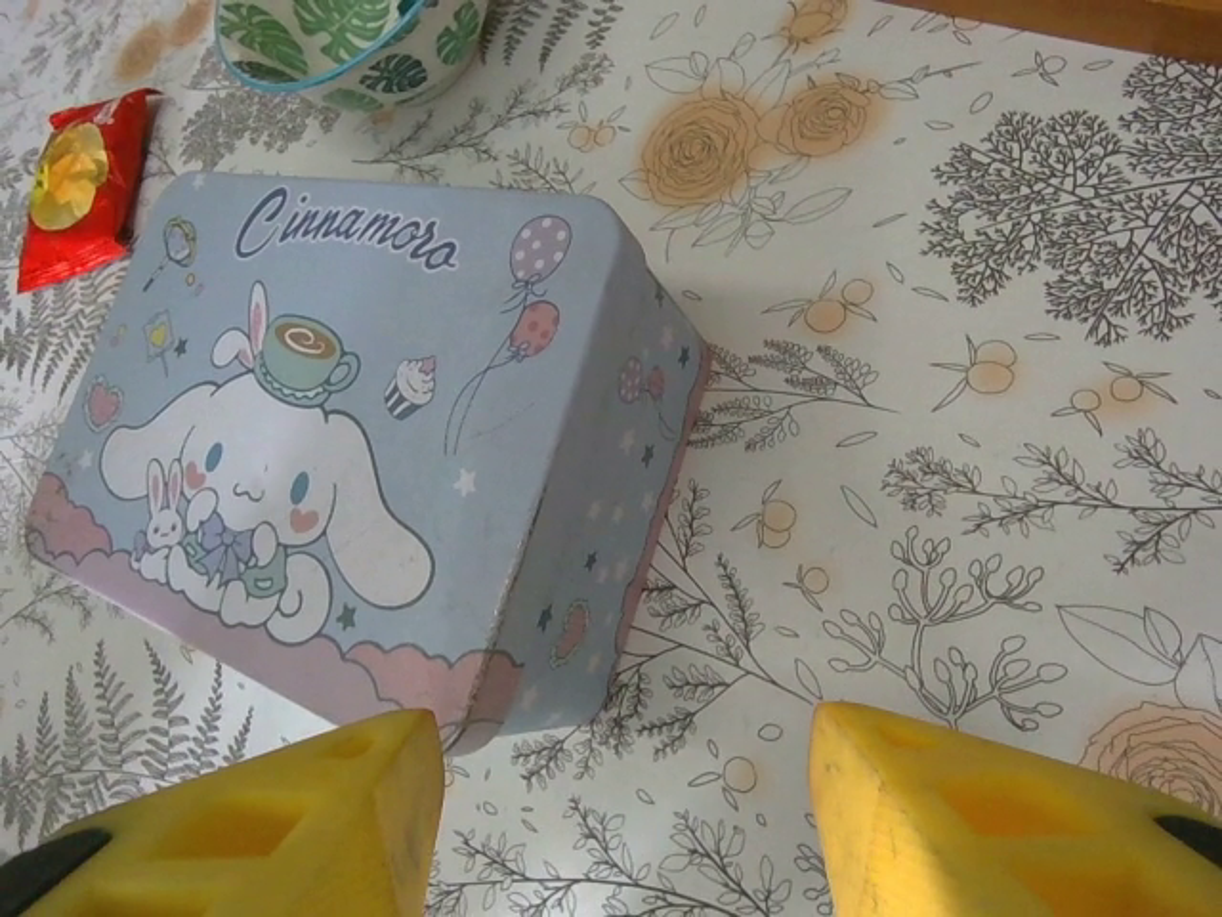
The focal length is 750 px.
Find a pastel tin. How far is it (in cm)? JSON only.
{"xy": [363, 421], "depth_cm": 17.9}
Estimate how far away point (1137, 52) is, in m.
0.199
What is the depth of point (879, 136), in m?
0.224
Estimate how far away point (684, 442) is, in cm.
22.3
